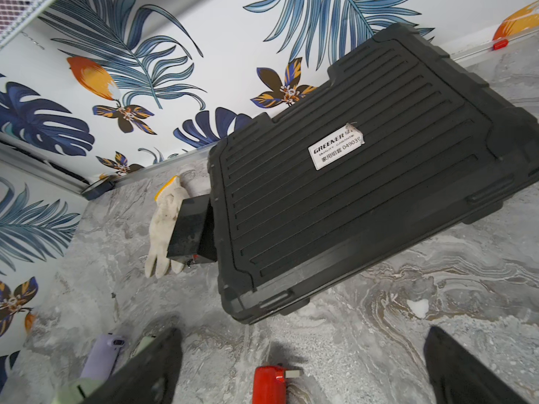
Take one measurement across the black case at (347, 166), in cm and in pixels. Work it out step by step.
True span ~ 35.5 cm
Opposite edges: (214, 234), (494, 92)
Apparent span = sqrt((494 - 214)**2 + (234 - 92)**2) = 314 px
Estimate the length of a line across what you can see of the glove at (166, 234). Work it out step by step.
True span ~ 19.9 cm
Opposite edges: (163, 275), (171, 179)
Apparent span = sqrt((171 - 163)**2 + (275 - 179)**2) = 96 px
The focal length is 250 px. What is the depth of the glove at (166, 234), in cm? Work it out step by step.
Distance = focal length * true span / apparent span = 250 * 19.9 / 96 = 51.8 cm
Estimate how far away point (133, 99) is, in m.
0.502
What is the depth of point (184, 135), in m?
0.590
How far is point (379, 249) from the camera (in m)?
0.252
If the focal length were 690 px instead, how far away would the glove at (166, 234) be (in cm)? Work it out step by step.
Distance = focal length * true span / apparent span = 690 * 19.9 / 96 = 143.0 cm
